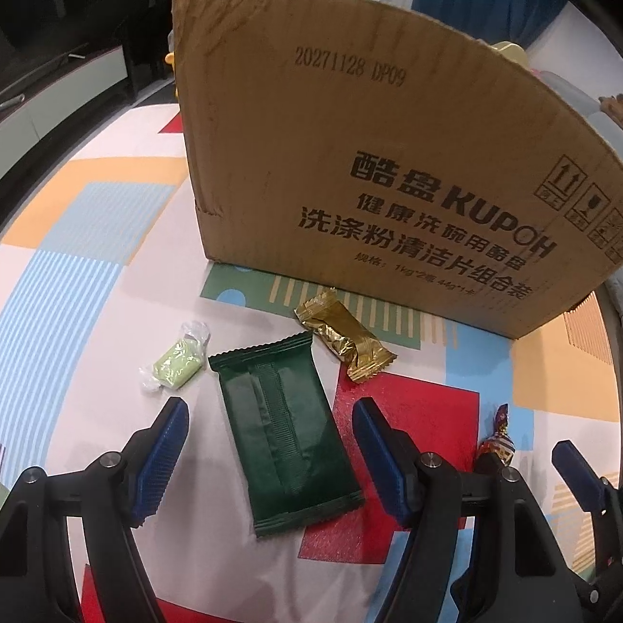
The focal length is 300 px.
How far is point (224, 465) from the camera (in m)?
0.129
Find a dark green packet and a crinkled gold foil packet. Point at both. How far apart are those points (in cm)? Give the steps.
Dark green packet: pixel (283, 432), depth ≈ 12.8 cm
Crinkled gold foil packet: pixel (343, 343), depth ≈ 14.9 cm
Difference in the image plane ≈ 5.0 cm
Depth difference = 14.9 - 12.8 = 2.1 cm
Distance = sqrt(difference in the image plane^2 + depth difference^2) = sqrt(5.0^2 + 2.1^2) = 5.4 cm
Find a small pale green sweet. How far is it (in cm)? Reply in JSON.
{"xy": [178, 367], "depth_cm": 13.9}
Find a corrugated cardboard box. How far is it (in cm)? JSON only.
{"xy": [370, 168], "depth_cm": 9.1}
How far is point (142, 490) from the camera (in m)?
0.066
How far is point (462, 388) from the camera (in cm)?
15.0
